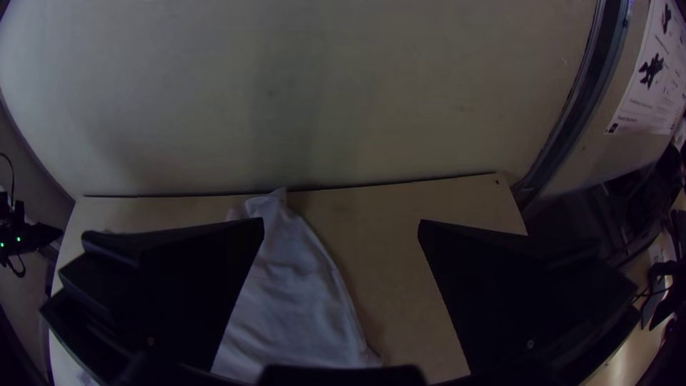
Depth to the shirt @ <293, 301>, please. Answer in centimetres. 29.3
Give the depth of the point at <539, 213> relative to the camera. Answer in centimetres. 58.6
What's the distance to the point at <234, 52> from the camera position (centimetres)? 24.9
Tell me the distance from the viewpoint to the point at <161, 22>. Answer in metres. 0.201
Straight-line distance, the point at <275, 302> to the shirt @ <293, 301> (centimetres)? 2.6
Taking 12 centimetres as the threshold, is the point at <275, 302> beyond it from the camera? yes
